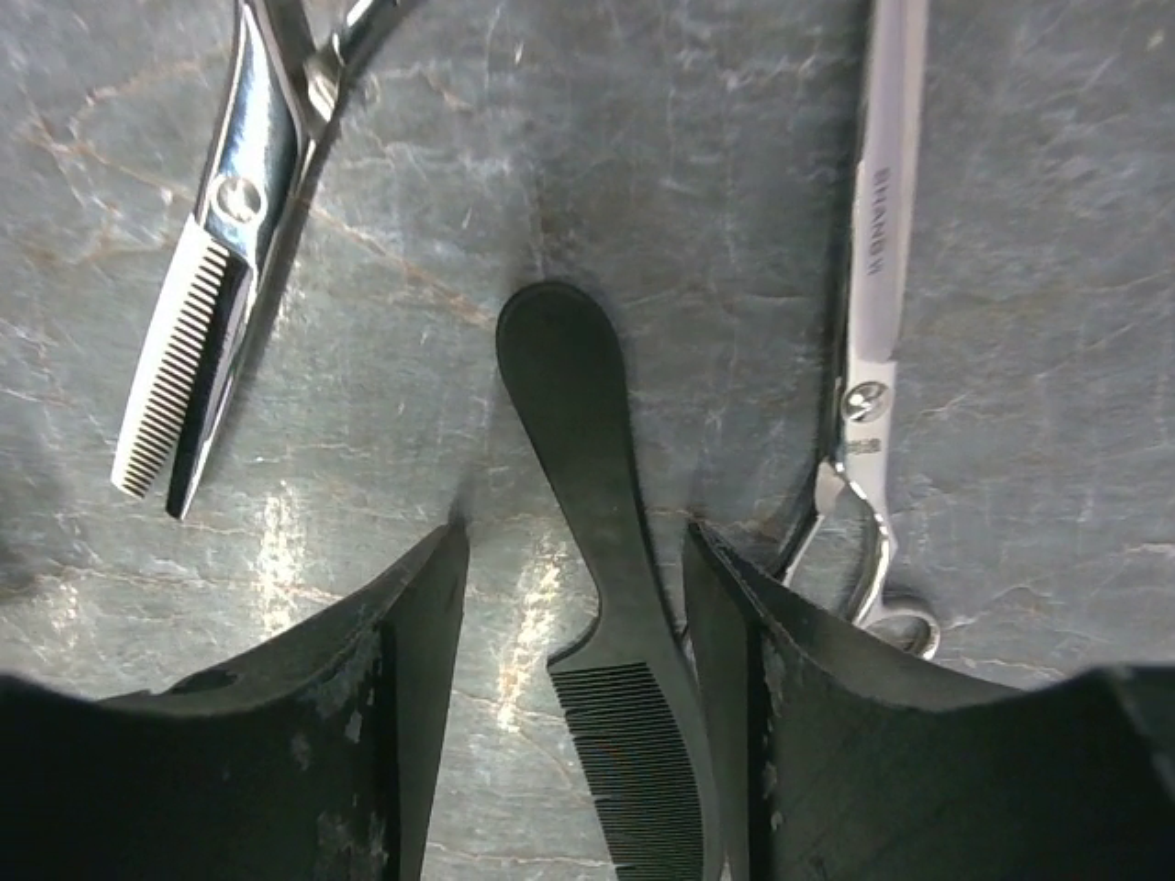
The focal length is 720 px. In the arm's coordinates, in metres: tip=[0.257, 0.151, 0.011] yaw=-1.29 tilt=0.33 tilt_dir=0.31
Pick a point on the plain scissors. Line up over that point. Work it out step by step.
Plain scissors: pixel (880, 276)
Spot straight below the gripper: (575, 535)
Gap right in the image ≈ 0.051 m
Gap up in the image ≈ 0.057 m
Image right, in the arm's axes = (cos(yaw), sin(yaw)) = (cos(-1.29), sin(-1.29)) = (0.277, -0.961)
Image up, in the arm's axes = (-sin(yaw), cos(yaw)) = (0.961, 0.277)
Move = gap right × image right + gap up × image up = 0.051 × (0.277, -0.961) + 0.057 × (0.961, 0.277) = (0.069, -0.033) m
New position = tip + move = (0.257, 0.151) + (0.069, -0.033) = (0.326, 0.118) m
Length of the move = √(0.069² + (-0.033)²) = 0.076 m
Lined up to begin with (within 0.02 m)? 0.076 ≥ 0.02, so no
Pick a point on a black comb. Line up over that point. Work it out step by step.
Black comb: pixel (571, 423)
Spot straight below the gripper: (575, 535)
Gap right in the image ≈ 0.000 m
Gap up in the image ≈ 0.027 m
Image right, in the arm's axes = (cos(yaw), sin(yaw)) = (cos(-1.29), sin(-1.29)) = (0.277, -0.961)
Image up, in the arm's axes = (-sin(yaw), cos(yaw)) = (0.961, 0.277)
Move = gap right × image right + gap up × image up = 0.000 × (0.277, -0.961) + 0.027 × (0.961, 0.277) = (0.026, 0.007) m
New position = tip + move = (0.257, 0.151) + (0.026, 0.007) = (0.283, 0.158) m
Length of the move = √(0.026² + 0.007²) = 0.027 m
Lined up to begin with (within 0.02 m)? 0.027 ≥ 0.02, so no
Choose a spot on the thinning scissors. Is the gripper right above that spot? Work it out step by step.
Thinning scissors: pixel (223, 296)
Spot straight below the gripper: (575, 535)
Gap right in the image ≈ -0.058 m
Gap up in the image ≈ 0.054 m
Image right, in the arm's axes = (cos(yaw), sin(yaw)) = (cos(-1.29), sin(-1.29)) = (0.277, -0.961)
Image up, in the arm's axes = (-sin(yaw), cos(yaw)) = (0.961, 0.277)
Move = gap right × image right + gap up × image up = -0.058 × (0.277, -0.961) + 0.054 × (0.961, 0.277) = (0.036, 0.071) m
New position = tip + move = (0.257, 0.151) + (0.036, 0.071) = (0.293, 0.222) m
Length of the move = √(0.036² + 0.071²) = 0.080 m
Lined up (within 0.02 m)? 0.080 ≥ 0.02, so no
